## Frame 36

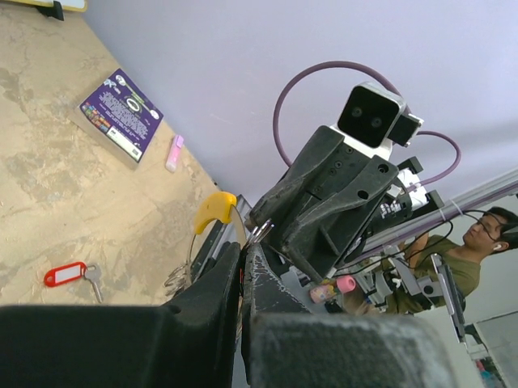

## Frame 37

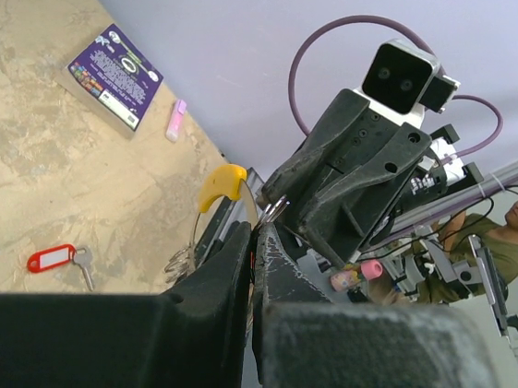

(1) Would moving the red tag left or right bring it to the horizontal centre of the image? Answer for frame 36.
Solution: right
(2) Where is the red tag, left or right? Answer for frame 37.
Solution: left
